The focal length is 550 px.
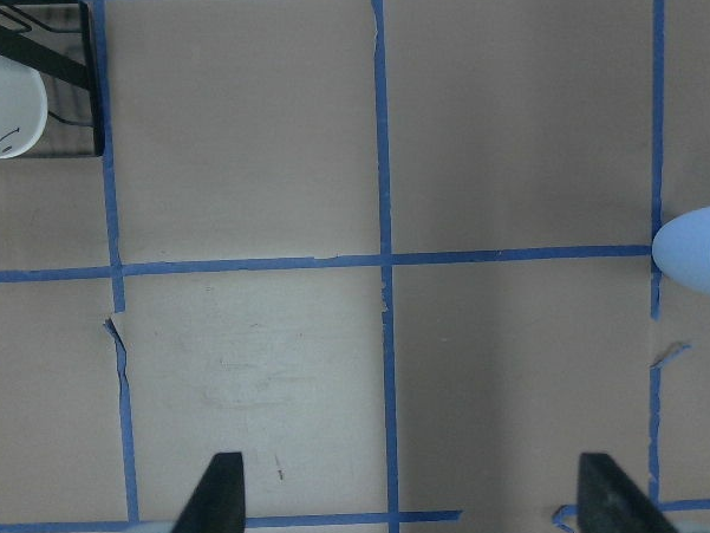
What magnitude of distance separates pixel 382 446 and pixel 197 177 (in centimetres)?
29.5

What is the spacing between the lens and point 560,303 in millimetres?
491

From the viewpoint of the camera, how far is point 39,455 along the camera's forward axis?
51.1 centimetres

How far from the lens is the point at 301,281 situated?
0.49 meters

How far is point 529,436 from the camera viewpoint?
1.642 ft

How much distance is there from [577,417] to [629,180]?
219 mm

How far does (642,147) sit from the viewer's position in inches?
18.85

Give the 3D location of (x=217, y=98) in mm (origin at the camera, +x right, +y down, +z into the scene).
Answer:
(-120, -147, 483)

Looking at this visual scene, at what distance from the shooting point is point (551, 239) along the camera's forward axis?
48.7 centimetres

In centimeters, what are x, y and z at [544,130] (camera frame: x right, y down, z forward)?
(16.6, -12.0, 48.0)

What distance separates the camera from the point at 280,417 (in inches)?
19.83

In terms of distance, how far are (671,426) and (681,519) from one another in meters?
0.09

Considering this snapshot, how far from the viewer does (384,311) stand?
0.49m

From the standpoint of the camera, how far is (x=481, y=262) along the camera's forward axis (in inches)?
19.27

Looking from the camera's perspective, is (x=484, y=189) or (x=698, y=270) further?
(x=484, y=189)

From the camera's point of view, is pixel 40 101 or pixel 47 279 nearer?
pixel 40 101

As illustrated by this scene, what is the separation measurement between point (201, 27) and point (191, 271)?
0.21 metres

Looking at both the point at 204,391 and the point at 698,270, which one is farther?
the point at 204,391

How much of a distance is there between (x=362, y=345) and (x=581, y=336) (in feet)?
0.65

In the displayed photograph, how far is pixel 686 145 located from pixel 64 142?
0.55 meters

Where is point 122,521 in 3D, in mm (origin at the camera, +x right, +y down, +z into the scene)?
(-218, 239, 514)
